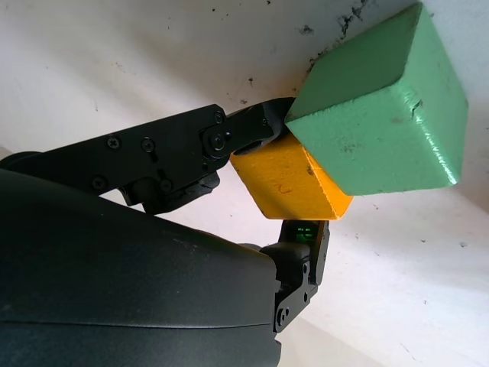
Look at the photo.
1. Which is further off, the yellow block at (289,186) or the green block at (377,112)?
The yellow block is the farther one.
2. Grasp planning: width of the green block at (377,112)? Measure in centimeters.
Around 6.3 centimeters, I'd say.
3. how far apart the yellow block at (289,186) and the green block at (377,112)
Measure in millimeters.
approx 52 millimeters
